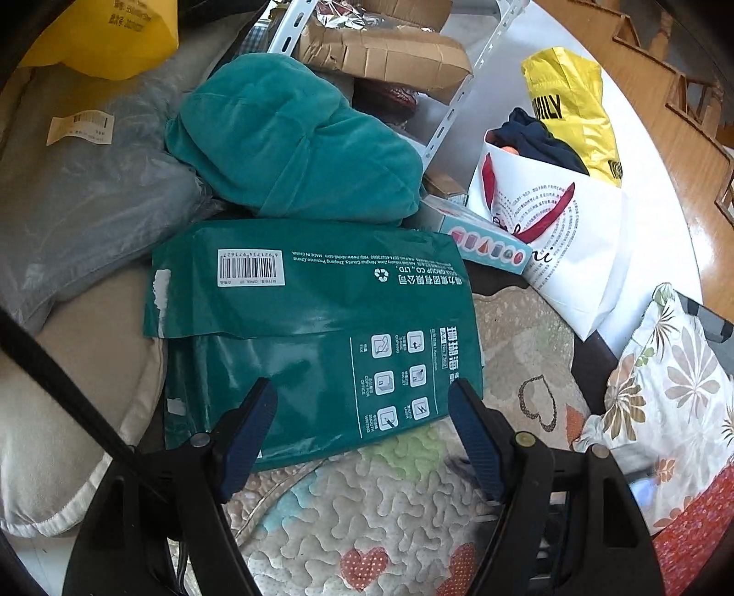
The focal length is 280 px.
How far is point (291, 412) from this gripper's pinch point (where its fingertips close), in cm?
10.4

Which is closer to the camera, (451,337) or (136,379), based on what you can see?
(136,379)

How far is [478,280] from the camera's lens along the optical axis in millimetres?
408

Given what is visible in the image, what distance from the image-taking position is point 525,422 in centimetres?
35.2

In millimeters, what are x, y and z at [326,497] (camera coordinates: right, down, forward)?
(-31, 162, 200)

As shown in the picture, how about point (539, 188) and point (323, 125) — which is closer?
point (323, 125)

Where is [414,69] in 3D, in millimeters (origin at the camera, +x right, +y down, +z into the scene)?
(90, -414, 357)

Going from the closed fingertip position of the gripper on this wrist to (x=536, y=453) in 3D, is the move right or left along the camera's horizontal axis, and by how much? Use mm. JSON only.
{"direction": "right", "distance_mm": 50}

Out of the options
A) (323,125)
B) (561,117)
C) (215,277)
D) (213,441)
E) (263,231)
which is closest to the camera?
(213,441)

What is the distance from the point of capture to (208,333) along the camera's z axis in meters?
0.176

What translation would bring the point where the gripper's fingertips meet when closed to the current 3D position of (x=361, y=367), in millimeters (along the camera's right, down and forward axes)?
(-1, 18, 109)

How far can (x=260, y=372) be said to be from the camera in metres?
0.197

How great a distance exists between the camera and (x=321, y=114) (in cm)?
25.0

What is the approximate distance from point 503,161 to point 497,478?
47.8 centimetres

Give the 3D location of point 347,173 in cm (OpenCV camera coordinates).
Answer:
(-1.6, -14.1, 27.6)

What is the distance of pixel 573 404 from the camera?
1.404 ft

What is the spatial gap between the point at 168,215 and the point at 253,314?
126 mm

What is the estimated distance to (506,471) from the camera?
0.061m

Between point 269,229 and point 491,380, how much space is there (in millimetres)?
361

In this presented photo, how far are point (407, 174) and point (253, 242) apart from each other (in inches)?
7.84

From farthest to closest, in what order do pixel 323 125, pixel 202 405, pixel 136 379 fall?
pixel 323 125, pixel 202 405, pixel 136 379

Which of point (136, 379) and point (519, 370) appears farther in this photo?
point (519, 370)

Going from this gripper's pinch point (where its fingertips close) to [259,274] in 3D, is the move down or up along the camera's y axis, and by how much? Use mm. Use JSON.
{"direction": "up", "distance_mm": 60}

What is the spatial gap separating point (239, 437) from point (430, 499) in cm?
24.2

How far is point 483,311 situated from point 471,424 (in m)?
0.343

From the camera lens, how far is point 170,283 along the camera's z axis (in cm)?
17.4

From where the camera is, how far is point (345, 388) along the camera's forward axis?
229 mm
